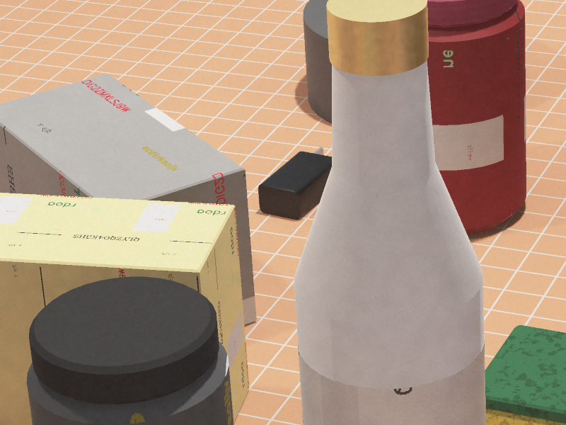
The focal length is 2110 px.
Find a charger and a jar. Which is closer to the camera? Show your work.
Charger: pixel (296, 185), depth ~ 100.6 cm
Jar: pixel (129, 357), depth ~ 70.7 cm
Compare the depths: 70.7 < 100.6
Closer: jar
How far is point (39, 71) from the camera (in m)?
1.19
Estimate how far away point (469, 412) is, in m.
0.67
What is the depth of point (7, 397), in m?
0.84
